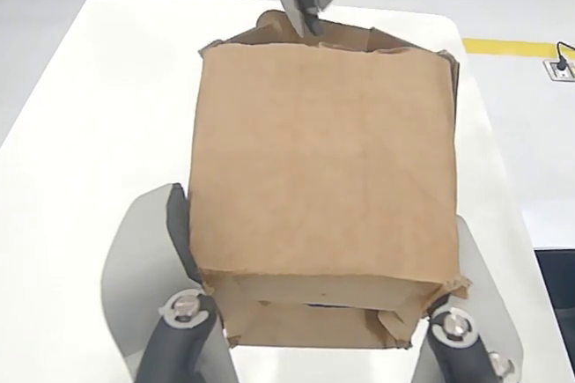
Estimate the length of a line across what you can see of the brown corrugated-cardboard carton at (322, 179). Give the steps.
Actual size ≈ 7.1 cm
Endpoints: (190, 179), (455, 179)
Size in the image = 455 - 190 = 265 px
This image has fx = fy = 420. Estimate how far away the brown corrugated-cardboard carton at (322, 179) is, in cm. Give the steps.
Distance from the camera = focal length · actual size / size in the image = 420 · 7.1 / 265 = 11.3 cm
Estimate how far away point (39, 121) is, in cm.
49.6
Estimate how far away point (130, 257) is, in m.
0.10
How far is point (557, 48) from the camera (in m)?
1.71
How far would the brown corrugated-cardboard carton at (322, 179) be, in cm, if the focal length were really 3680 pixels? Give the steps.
Distance from the camera = focal length · actual size / size in the image = 3680 · 7.1 / 265 = 98.6 cm
